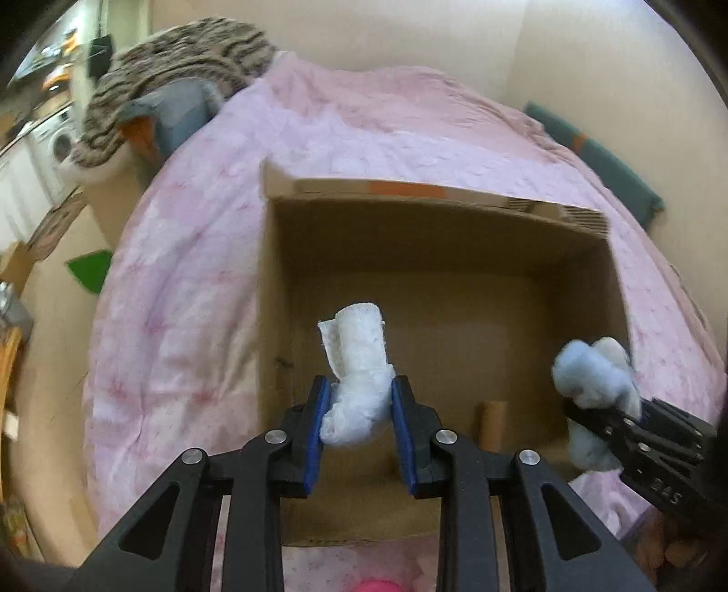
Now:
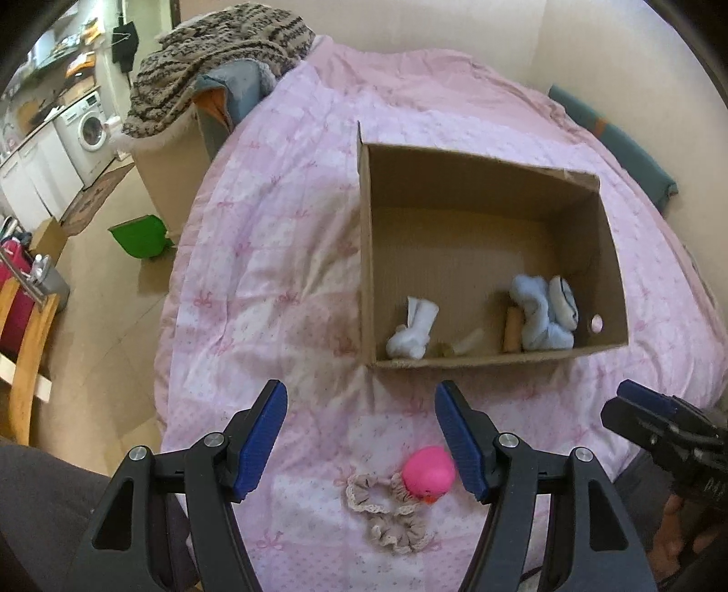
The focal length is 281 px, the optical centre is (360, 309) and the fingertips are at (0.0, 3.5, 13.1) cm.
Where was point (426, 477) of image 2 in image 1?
out of view
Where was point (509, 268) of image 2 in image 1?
[488, 348]
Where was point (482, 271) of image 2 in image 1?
[450, 354]
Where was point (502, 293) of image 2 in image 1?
[479, 384]
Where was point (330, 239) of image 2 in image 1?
[254, 314]
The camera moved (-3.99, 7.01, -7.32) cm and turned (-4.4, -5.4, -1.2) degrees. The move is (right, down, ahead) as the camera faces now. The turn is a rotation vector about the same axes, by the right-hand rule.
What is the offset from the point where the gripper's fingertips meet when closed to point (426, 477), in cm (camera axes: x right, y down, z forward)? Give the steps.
Same point in image 1: out of view, so can't triangulate
Depth ≈ 18.7 cm
Right of the camera ≈ 5.1 cm
Down from the camera ≈ 13.1 cm
Offset = (right, down, depth) - fingertips = (5.1, 13.1, 18.7) - (0.0, 3.5, 13.1) = (5.1, 9.6, 5.6) cm
Is that point where the fingertips would close? no
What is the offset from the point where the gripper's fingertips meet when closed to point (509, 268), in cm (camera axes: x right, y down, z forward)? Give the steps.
Same point in image 1: (488, 348)
Lens distortion: too large to triangulate
Depth ≈ 30.6 cm
Right of the camera ≈ 18.2 cm
Down from the camera ≈ -5.0 cm
Offset = (right, down, depth) - fingertips = (18.2, -5.0, 30.6) - (0.0, 3.5, 13.1) = (18.2, -8.5, 17.5) cm
Is that point where the fingertips would close? no
